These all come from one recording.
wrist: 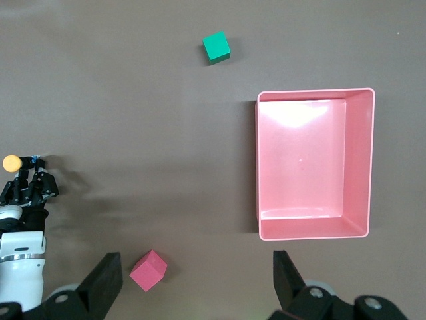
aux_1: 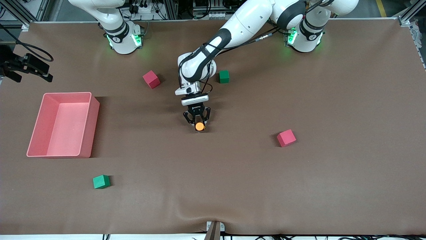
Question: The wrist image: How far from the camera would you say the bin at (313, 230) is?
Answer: ~0.601 metres.

